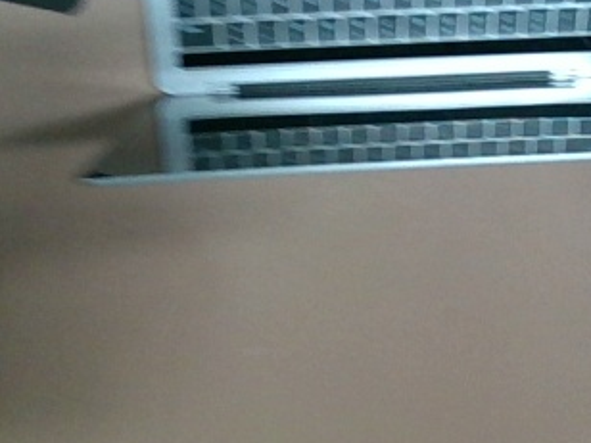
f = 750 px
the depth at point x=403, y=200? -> 51.4cm.
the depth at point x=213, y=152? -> 36.3cm.
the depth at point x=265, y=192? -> 51.0cm.
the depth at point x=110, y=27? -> 46.2cm.
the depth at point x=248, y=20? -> 45.9cm.
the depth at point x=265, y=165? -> 34.5cm.
